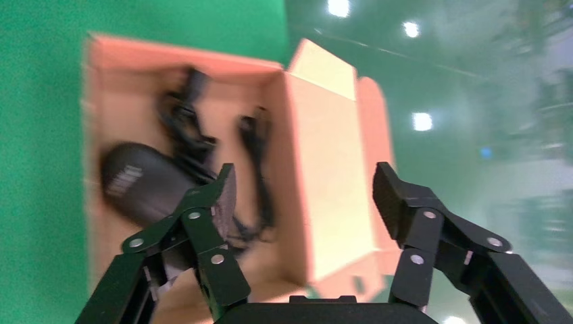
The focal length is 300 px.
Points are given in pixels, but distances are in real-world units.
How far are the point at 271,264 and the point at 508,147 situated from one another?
68.4 cm

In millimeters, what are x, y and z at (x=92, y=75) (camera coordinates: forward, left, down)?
(250, 168, -77)

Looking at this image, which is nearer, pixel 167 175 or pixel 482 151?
pixel 167 175

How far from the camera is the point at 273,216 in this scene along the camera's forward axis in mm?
329

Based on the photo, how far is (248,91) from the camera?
33.3cm

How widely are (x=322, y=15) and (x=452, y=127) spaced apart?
33.5cm

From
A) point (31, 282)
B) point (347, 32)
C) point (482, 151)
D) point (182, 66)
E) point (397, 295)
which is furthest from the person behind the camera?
point (482, 151)

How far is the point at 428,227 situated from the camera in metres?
0.103

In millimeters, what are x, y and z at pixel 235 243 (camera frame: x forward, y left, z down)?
(299, 54, 79)

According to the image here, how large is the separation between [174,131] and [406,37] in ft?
1.512

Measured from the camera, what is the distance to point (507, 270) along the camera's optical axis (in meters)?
0.086

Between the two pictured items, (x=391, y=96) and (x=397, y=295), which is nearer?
(x=397, y=295)

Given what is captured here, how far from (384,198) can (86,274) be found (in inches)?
9.17

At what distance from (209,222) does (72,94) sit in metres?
0.221

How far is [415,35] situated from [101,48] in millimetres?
527

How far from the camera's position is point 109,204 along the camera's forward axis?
247 mm

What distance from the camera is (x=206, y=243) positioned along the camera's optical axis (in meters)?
0.096

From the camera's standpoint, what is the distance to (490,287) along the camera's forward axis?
91mm

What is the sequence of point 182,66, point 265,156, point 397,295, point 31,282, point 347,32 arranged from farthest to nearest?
point 347,32 → point 265,156 → point 182,66 → point 31,282 → point 397,295

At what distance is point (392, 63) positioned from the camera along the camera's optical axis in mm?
495

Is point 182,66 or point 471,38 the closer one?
point 182,66

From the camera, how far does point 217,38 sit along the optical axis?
0.326 m

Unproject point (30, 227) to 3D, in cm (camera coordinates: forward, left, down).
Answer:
(21.5, 19.1, 4.6)
